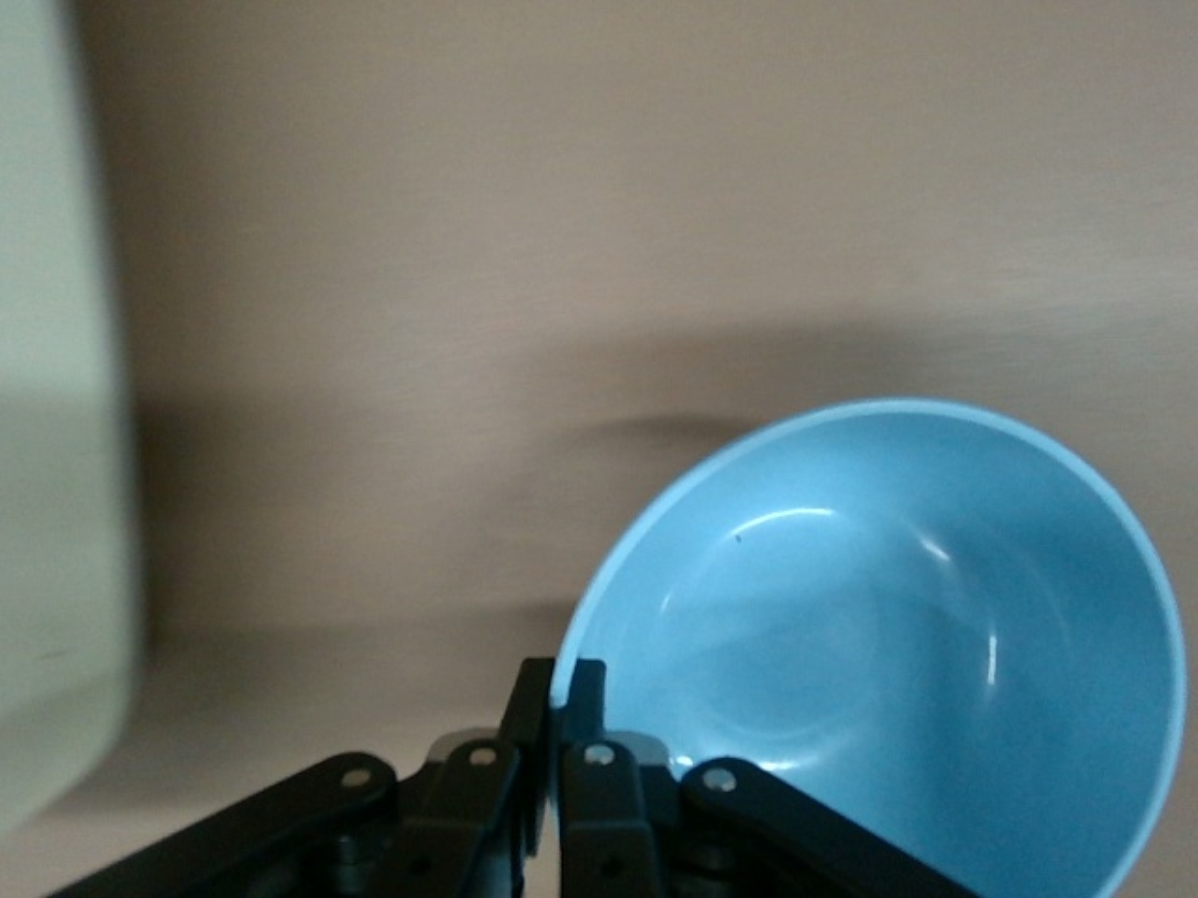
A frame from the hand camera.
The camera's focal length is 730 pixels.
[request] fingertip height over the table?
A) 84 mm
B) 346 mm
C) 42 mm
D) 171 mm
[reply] C)
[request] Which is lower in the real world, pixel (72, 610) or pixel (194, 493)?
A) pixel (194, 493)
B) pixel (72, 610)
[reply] A)
